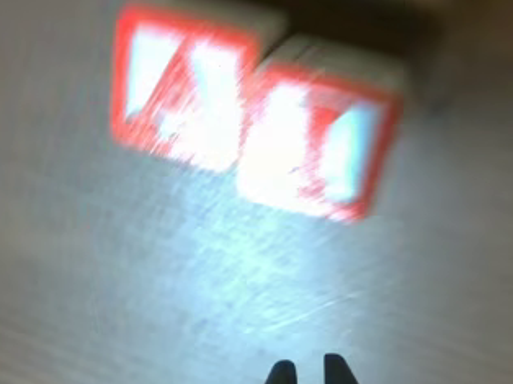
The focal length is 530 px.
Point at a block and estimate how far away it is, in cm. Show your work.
Location: (191, 43)
Opposite edges: (115, 55), (249, 92)
Span in the image = √((249 − 115)² + (92 − 55)²) = 139 px
True span ≈ 2.9 cm
Distance = focal length × true span / span in the image = 530 × 2.9 / 139 = 11.1 cm
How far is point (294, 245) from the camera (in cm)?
15.7
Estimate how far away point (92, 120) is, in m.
0.150
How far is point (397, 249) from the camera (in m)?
0.151
